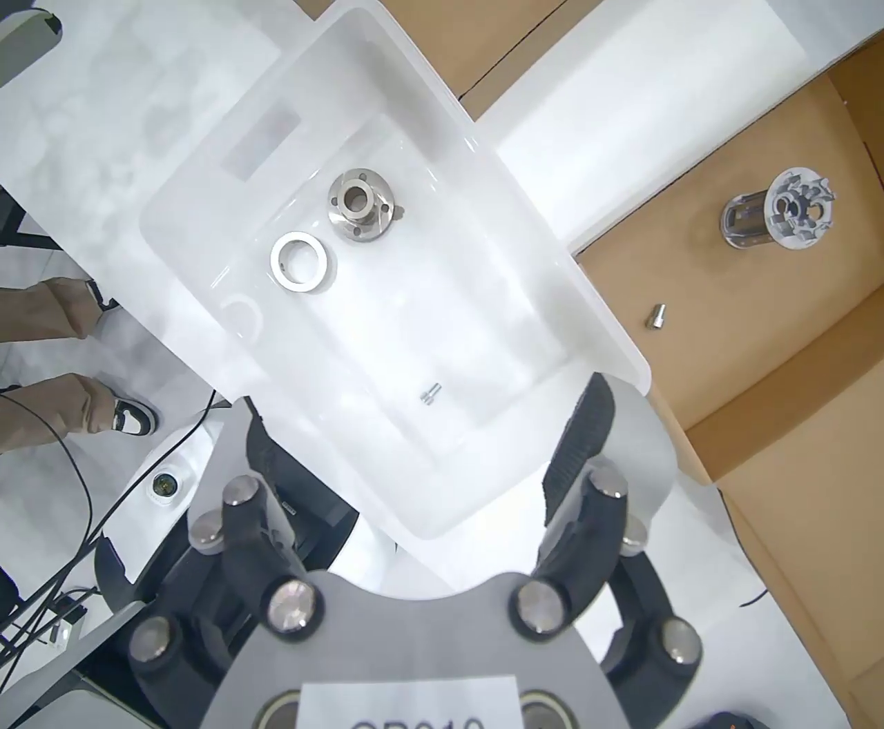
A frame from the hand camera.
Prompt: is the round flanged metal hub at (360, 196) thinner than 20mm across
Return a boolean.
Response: False

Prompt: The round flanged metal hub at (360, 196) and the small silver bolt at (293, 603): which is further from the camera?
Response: The round flanged metal hub is deeper.

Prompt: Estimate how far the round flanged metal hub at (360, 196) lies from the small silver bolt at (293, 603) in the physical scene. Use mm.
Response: ~288mm

